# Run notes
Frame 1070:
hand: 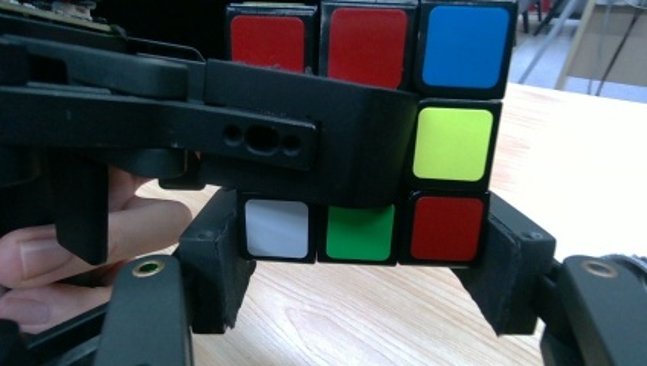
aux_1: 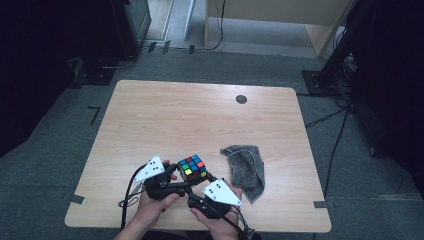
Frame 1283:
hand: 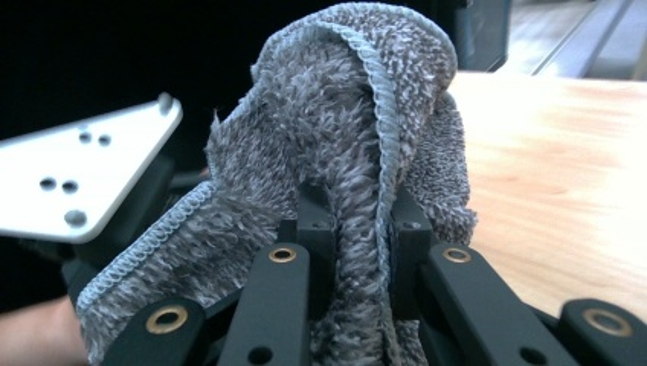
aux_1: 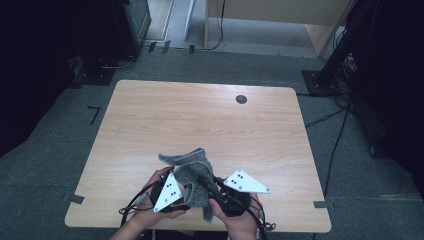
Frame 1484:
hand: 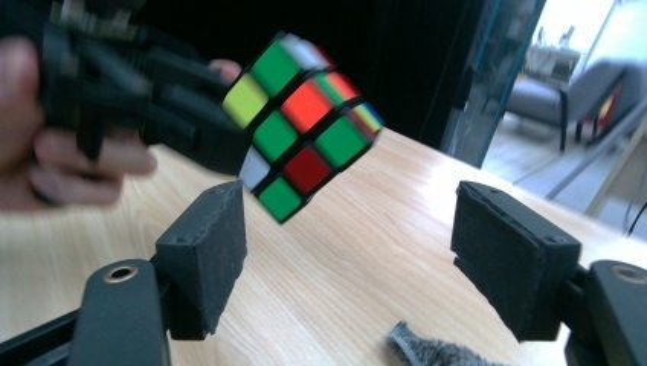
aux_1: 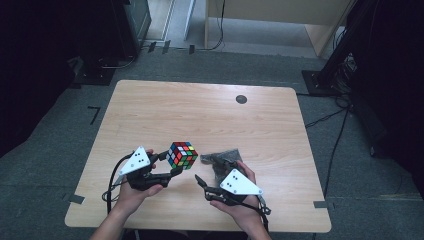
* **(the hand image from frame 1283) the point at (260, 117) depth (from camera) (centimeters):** 11.3
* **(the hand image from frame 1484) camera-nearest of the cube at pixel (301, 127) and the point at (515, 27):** cube at pixel (301, 127)
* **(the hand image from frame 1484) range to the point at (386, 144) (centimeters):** 58.3
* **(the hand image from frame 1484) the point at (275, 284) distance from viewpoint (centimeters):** 27.0
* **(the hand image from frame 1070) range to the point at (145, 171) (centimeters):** 6.3
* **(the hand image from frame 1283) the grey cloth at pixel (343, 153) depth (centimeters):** 8.9
